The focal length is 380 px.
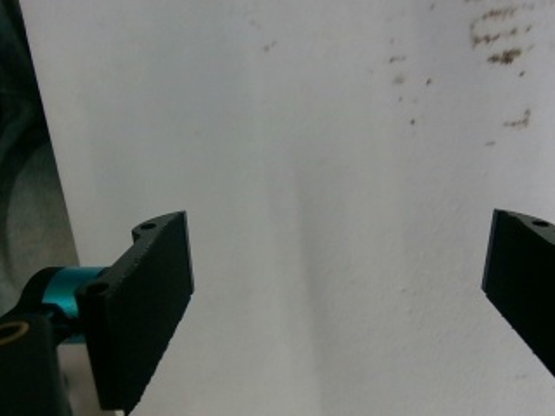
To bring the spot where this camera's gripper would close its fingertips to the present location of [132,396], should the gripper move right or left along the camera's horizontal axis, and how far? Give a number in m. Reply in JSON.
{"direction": "left", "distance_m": 0.042}

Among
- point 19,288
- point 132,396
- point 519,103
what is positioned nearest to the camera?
point 132,396

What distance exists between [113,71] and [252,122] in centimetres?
7.7

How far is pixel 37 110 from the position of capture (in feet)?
1.16

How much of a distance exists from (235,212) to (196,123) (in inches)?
1.97

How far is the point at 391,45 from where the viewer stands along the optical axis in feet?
0.62

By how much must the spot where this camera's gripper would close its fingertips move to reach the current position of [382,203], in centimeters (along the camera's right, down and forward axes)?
(4.0, -0.9, 8.3)

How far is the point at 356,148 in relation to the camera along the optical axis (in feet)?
0.64

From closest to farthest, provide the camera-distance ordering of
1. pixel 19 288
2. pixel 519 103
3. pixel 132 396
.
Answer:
pixel 132 396 → pixel 519 103 → pixel 19 288

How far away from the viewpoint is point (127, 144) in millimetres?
203

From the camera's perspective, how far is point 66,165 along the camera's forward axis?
206 millimetres

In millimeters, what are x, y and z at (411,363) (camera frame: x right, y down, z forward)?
(73, 84, 199)

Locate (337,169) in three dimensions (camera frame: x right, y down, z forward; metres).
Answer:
(0.031, -0.020, 0.195)

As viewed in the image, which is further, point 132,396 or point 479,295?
point 479,295

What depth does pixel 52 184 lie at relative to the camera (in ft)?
1.02

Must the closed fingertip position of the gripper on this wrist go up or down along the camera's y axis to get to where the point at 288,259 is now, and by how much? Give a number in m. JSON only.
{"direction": "down", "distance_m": 0.021}

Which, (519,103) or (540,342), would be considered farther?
(519,103)

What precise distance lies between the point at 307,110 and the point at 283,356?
0.433ft

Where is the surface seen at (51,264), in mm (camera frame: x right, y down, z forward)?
(-174, 44, 300)

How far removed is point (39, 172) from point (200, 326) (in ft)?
0.69

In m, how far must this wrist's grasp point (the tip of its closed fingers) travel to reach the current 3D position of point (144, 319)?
0.06

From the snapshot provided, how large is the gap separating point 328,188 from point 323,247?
0.03 meters

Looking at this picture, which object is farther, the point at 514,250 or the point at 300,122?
the point at 300,122

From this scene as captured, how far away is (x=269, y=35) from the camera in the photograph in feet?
0.63

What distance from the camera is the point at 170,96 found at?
0.20 metres

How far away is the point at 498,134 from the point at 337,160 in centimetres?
8.4

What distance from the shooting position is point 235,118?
19.7 cm
